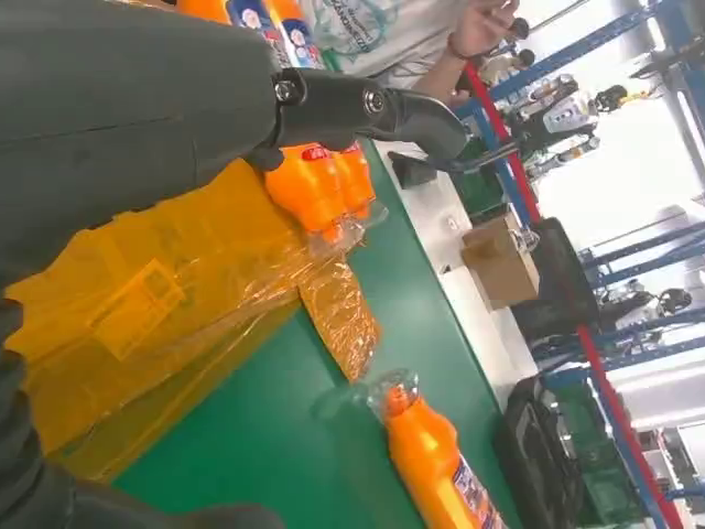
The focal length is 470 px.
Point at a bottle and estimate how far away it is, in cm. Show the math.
Position in the image: (447, 490)
Edge pixels: (401, 474), (456, 445)
Apparent span = sqrt((456 - 401)^2 + (474 - 445)^2) = 62 px
Actual span: about 6.6 cm
Depth = focal length * actual span / apparent span = 470 * 6.6 / 62 = 50.0 cm
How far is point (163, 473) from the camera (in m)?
0.28
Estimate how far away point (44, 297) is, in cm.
25.9
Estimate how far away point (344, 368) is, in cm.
49.8
